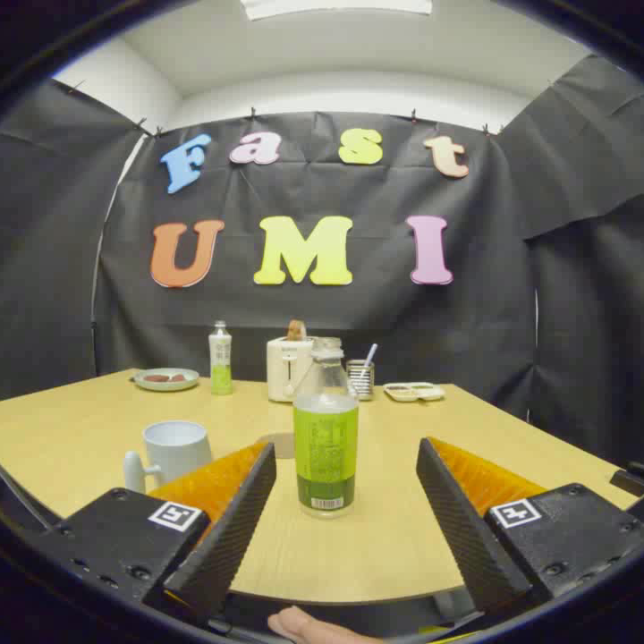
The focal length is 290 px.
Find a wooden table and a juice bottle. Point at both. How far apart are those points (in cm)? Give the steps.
Wooden table: pixel (384, 538), depth ~ 20.1 cm
Juice bottle: pixel (326, 433), depth ~ 23.6 cm
Difference across the image ~ 13.7 cm
Depth difference = 23.6 - 20.1 = 3.5 cm
Distance = sqrt(difference across the image**2 + depth difference**2) = sqrt(13.7**2 + 3.5**2) = 14.1 cm
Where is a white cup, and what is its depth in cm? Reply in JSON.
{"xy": [174, 450], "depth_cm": 22.7}
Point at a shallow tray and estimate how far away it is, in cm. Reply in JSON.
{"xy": [414, 392], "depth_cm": 74.0}
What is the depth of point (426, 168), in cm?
100.9
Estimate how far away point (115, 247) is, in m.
0.942
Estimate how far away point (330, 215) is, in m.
1.020
